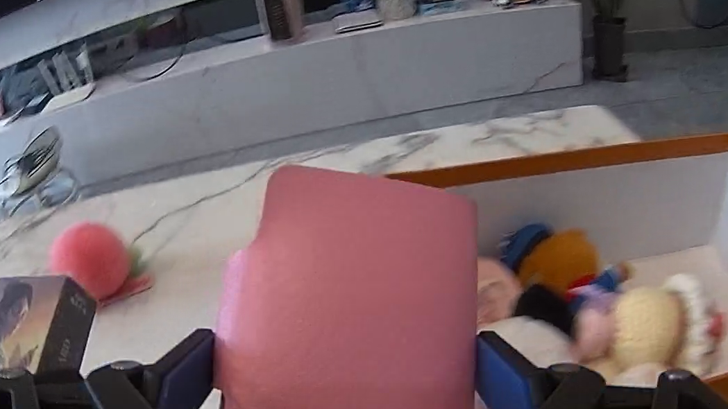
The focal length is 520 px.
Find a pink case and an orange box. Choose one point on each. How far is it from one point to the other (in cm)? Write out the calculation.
Pink case: pixel (346, 324), depth ≈ 12.5 cm
Orange box: pixel (704, 204), depth ≈ 36.1 cm
Gap in the image plane ≈ 30.0 cm
Depth gap = 36.1 - 12.5 = 23.6 cm
Total distance = √(gap in the image plane² + depth gap²) = √(30.0² + 23.6²) = 38.2 cm
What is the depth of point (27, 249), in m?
0.610
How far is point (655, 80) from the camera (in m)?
1.652
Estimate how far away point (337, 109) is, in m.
1.669
